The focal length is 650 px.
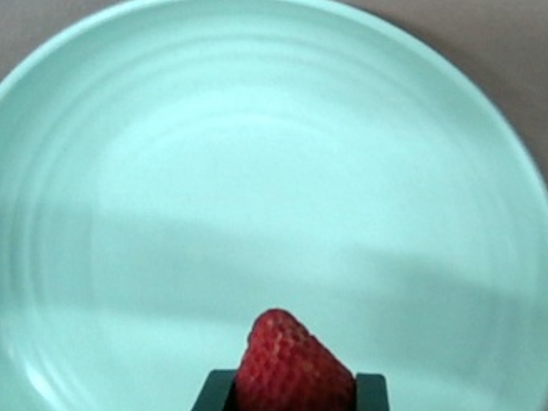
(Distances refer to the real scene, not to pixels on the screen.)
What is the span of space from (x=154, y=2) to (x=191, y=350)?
11.8 cm

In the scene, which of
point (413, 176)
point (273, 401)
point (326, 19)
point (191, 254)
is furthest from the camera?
point (191, 254)

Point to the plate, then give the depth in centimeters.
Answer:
[249,266], 22.1 centimeters

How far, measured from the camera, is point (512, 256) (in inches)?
7.54

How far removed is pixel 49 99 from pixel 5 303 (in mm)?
73

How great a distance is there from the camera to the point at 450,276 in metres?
0.207

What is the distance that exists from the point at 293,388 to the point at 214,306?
0.294 ft

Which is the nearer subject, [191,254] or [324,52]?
[324,52]

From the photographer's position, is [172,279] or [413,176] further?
[172,279]

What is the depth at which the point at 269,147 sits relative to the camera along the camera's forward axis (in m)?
0.209

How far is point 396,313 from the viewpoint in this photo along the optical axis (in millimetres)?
217

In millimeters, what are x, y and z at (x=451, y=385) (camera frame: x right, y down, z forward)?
(60, 60, 213)

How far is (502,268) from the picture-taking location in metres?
0.195

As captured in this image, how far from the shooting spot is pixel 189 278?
22.6 centimetres

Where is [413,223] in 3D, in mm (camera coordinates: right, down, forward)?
(45, 6, 207)

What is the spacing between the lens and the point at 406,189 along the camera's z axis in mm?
204

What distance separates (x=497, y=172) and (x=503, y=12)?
0.050m

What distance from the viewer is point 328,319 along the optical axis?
222 mm
